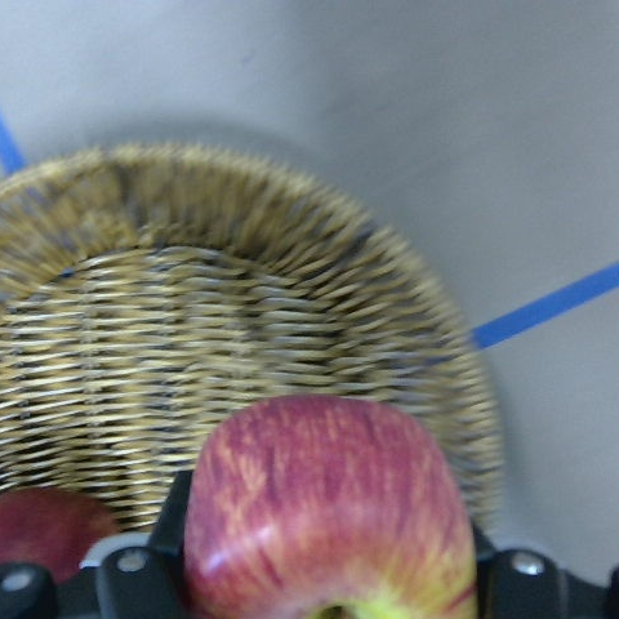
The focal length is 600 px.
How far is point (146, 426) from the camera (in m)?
0.278
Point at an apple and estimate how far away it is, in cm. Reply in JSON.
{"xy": [328, 512], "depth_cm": 10.3}
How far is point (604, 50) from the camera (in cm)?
23.8
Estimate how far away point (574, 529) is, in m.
0.292
